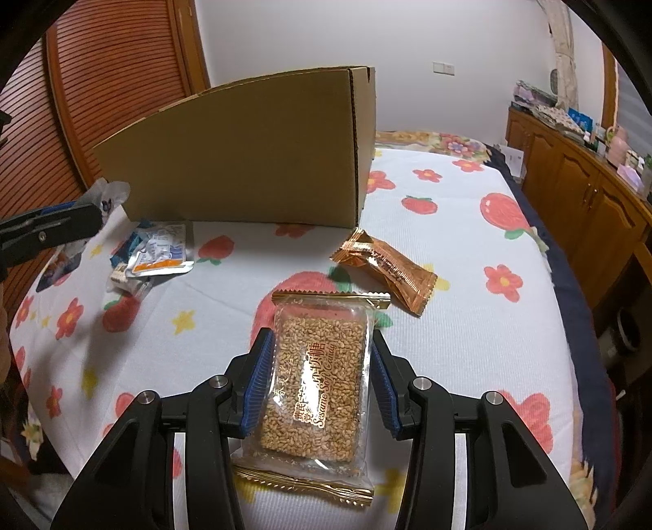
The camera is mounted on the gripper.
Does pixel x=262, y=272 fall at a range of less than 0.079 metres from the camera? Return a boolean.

False

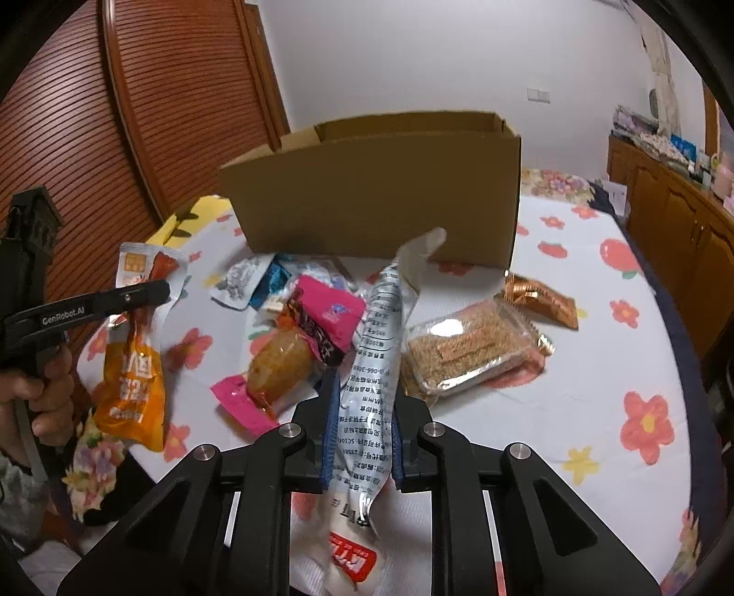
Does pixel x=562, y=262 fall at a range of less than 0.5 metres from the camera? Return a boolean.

True

